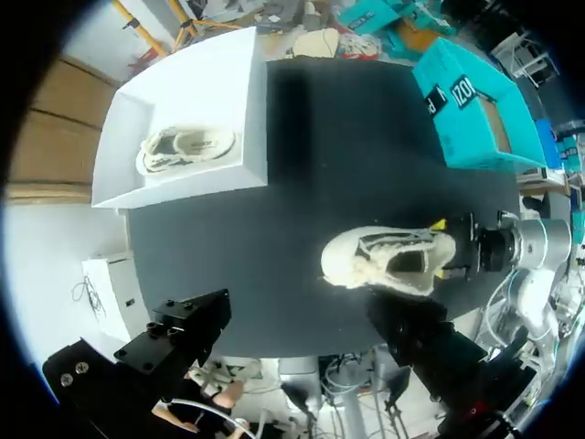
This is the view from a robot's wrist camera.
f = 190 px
The range from the camera to the surface at (247, 365) is 1117 millimetres.
Of the surface at (383, 354) and the surface at (237, 85), the more distant from the viewpoint is the surface at (383, 354).
The camera sees the surface at (234, 322) at a depth of 361 millimetres.
The surface at (324, 318) lies at roughly 351 millimetres from the camera.
The 3D distance between the surface at (234, 322) and the surface at (237, 85) comes to 526 millimetres.
The actual distance between the surface at (287, 83) and the surface at (383, 354) is close to 1287 millimetres.
The segment joining the surface at (324, 318) and the surface at (142, 266) has a length of 459 millimetres.
The z-distance from the camera to the surface at (287, 83) is 334 millimetres.
